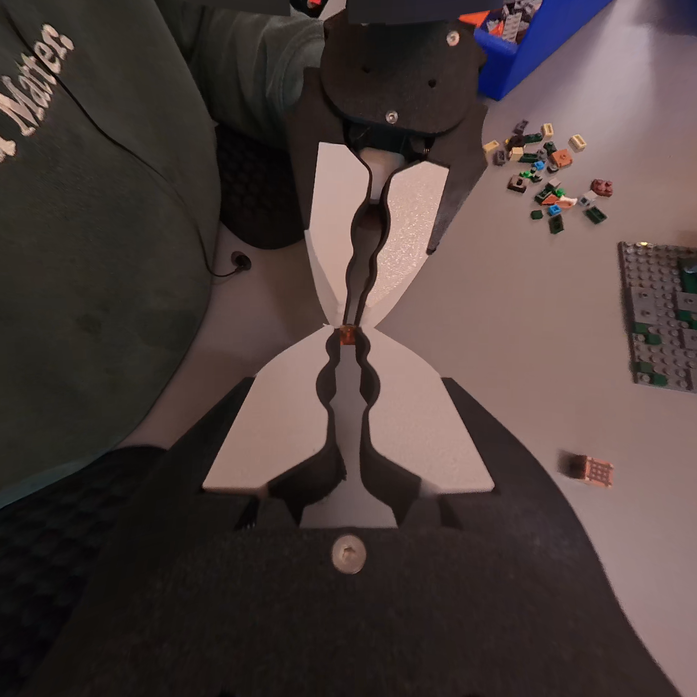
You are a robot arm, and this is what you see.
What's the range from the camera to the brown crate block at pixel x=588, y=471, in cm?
It's roughly 18.7cm from the lens.
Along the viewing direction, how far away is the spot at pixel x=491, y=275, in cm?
I'd say 25.6cm.
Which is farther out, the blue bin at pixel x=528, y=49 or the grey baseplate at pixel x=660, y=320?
The blue bin is farther.
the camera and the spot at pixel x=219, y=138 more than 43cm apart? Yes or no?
No
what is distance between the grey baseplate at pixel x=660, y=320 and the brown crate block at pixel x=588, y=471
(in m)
It comes to 0.140m.
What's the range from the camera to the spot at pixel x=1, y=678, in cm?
Around 16.9cm.
